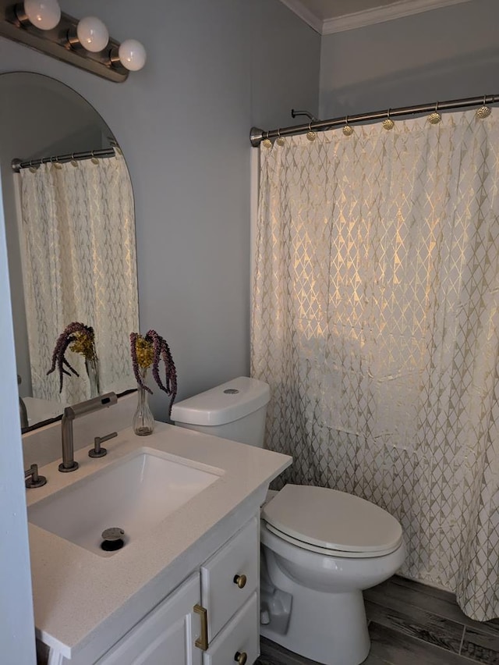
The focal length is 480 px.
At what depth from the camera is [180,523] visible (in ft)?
3.45

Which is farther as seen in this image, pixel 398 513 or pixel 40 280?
pixel 398 513

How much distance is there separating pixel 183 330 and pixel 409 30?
1.88 metres

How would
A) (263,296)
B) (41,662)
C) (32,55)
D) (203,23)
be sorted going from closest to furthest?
(41,662) < (32,55) < (203,23) < (263,296)

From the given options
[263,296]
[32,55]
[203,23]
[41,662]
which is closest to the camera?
[41,662]

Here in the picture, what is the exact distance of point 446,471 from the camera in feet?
6.22

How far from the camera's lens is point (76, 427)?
142 centimetres

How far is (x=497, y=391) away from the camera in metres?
1.71

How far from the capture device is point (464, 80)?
227 cm

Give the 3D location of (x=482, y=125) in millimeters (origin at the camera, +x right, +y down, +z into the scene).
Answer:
(798, -710, 1639)

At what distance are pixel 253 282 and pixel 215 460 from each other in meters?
1.03

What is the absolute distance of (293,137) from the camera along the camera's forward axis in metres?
2.01

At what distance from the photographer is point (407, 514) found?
6.64 feet

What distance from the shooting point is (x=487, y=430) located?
68.7 inches

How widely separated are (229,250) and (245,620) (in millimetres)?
1372

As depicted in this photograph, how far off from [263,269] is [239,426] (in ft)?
2.48

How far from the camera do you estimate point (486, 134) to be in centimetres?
164

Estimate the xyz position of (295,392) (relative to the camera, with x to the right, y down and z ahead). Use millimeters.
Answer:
(213, 278, 2197)

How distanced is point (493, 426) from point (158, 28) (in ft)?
5.90

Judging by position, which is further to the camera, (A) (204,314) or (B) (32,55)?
(A) (204,314)

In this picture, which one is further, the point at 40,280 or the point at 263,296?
the point at 263,296

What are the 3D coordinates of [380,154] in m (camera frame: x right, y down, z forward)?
(0.50, -0.68, 1.83)

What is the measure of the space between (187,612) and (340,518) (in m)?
0.72
